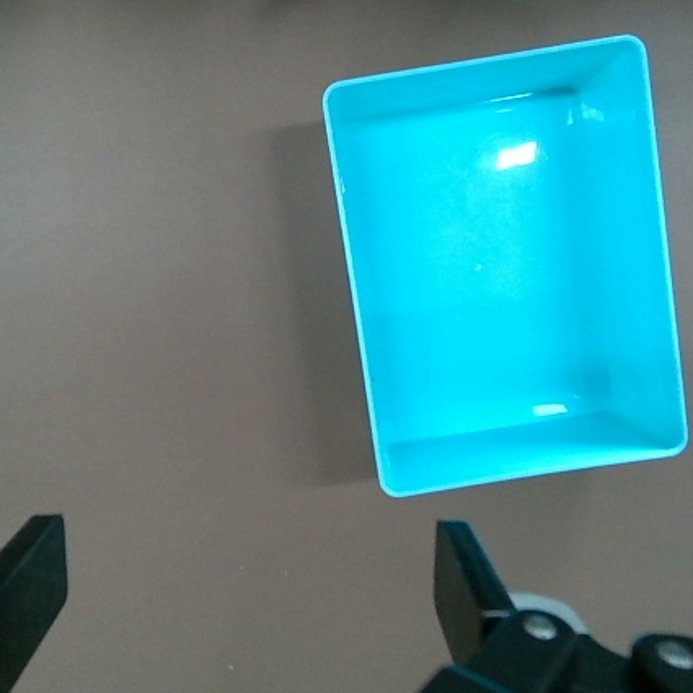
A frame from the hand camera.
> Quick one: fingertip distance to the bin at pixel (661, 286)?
43 cm
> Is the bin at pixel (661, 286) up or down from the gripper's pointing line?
up
